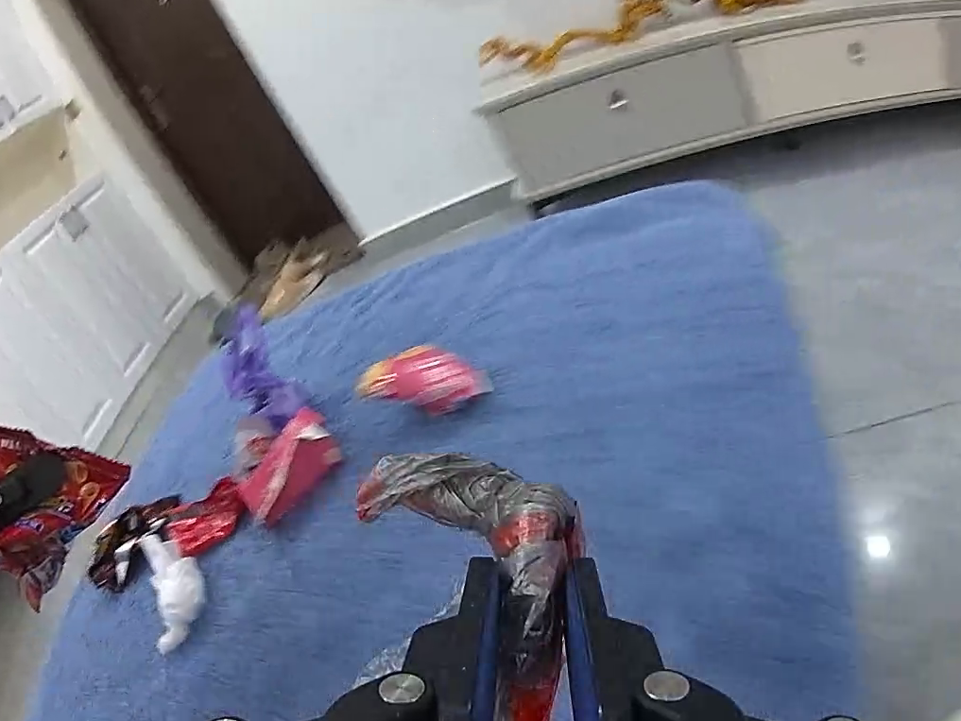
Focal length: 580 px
How wide does the pink-yellow packet measure (centimetres)? Roughly is fine. Tell me briefly.
Answer: Around 4 centimetres across.
distance camera the pink-yellow packet
Measure in centimetres. Roughly is fine. Tell me briefly.
Answer: Its depth is about 32 centimetres.
Give me the depth of the white tissue. Measure in centimetres. Roughly is fine. Tell me briefly.
Answer: The camera is 30 centimetres from the white tissue.
